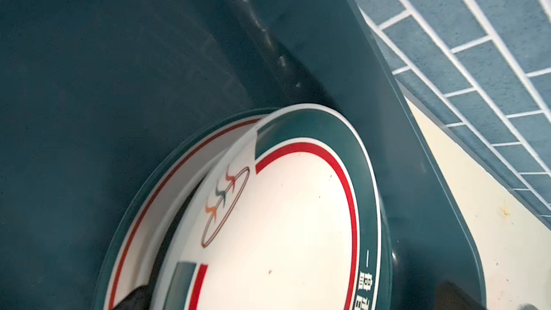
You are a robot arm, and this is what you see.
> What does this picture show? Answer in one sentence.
It shows two white plates with green and red bands lying in a dark teal container, with a pale surface and blue-grey tiling beside it.
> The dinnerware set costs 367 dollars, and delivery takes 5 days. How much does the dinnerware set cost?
367 dollars
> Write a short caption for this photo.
Patterned plates in a dark teal bin
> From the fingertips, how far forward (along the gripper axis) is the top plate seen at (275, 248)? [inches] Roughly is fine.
2 inches
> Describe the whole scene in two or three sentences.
Two round white plates with dark green and red bands rest in a dark teal plastic bin or basin, one overlapping the other. The top plate has a small oval emblem and some light-coloured characters on its rim. Outside the bin, there is a pale surface and a wall of blue-grey tiles with white grout lines.
